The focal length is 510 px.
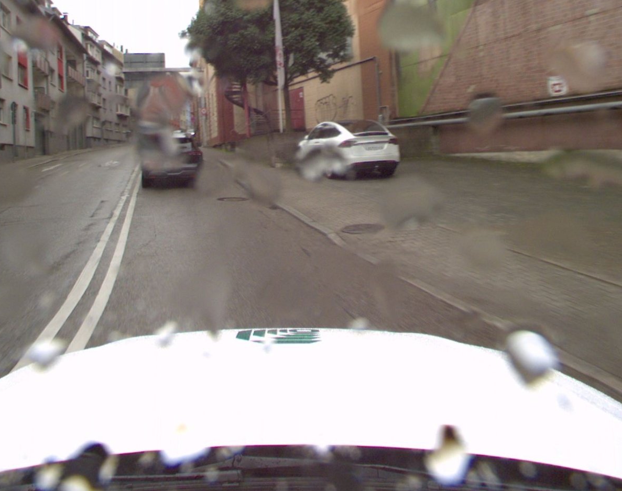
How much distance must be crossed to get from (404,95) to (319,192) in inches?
469

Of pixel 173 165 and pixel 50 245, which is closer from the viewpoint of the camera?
pixel 50 245

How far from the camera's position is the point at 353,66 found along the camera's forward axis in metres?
25.2

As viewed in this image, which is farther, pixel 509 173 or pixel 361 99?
pixel 361 99

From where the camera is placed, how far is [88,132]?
5617 centimetres

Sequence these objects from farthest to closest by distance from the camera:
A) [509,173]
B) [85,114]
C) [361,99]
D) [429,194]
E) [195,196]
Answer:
[85,114] > [361,99] > [509,173] > [195,196] > [429,194]

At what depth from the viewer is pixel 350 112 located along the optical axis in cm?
2602

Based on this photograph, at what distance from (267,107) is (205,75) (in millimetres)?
13635

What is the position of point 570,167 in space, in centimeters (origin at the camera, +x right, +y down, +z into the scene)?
(789, -243, 1609)

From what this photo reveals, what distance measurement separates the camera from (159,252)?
7039 mm

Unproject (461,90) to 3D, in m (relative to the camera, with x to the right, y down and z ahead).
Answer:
(5.87, -6.00, 19.60)

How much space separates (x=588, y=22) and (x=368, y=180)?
8079 mm

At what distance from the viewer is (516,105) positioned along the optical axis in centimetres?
1714

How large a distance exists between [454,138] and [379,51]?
6280mm

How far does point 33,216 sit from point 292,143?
10.5 meters

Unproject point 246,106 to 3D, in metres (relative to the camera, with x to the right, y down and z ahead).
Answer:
(-4.42, -9.21, 32.97)

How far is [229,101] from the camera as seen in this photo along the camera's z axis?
33701 mm

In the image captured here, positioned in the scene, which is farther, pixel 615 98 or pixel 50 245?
pixel 615 98

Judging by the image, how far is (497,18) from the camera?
1744cm

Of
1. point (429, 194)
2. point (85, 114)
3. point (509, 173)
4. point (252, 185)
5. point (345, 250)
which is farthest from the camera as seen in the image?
point (85, 114)

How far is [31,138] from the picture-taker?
32.2 m

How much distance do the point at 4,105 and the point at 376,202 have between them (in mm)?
25328

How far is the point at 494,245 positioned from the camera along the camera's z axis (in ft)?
23.2
